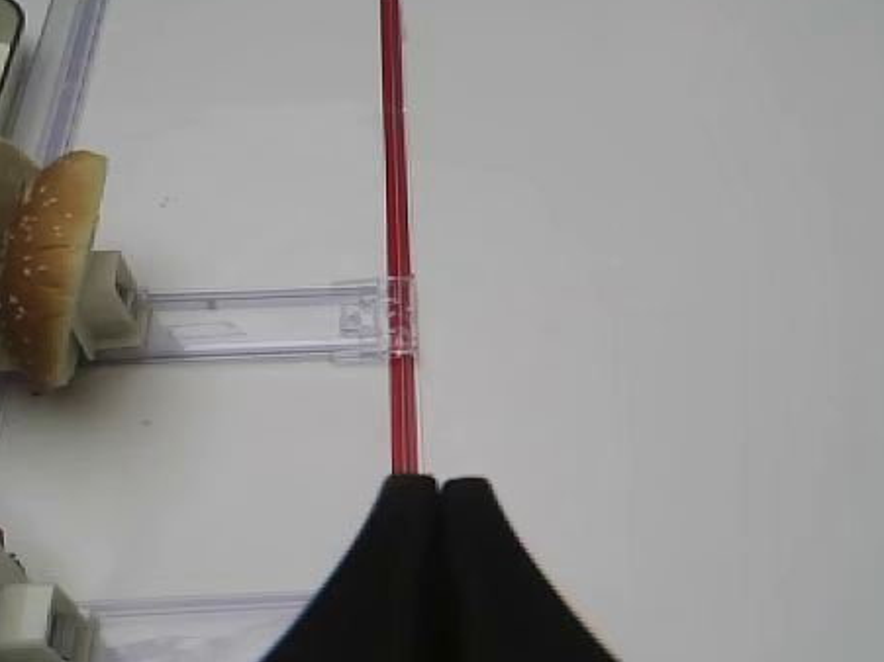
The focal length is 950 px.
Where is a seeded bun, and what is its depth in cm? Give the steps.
Position in the image: (53, 220)
Edges: (27, 377), (61, 158)
Apparent span = √((61 - 27)² + (377 - 158)²) = 222 px
Actual span ≈ 8.0 cm
Depth = focal length × actual span / apparent span = 950 × 8.0 / 222 = 34.2 cm
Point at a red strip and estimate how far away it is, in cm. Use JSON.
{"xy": [406, 367], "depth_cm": 39.6}
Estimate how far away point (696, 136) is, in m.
0.478
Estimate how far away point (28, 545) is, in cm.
35.0
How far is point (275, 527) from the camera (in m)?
0.355
